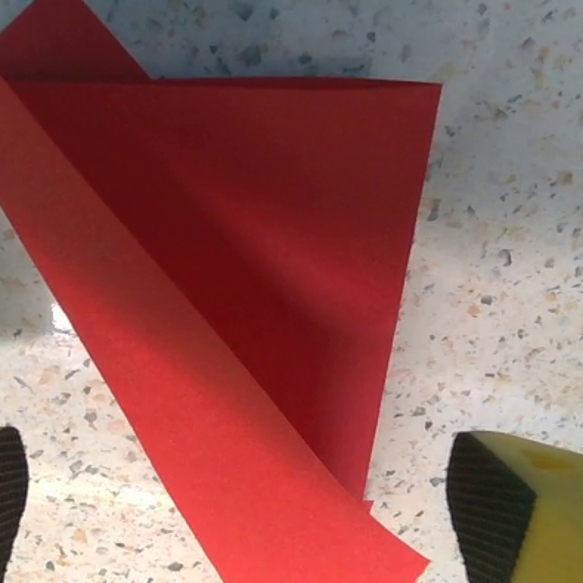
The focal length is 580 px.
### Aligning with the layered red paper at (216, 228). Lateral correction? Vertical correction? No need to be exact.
left: 0 cm / up: 3 cm

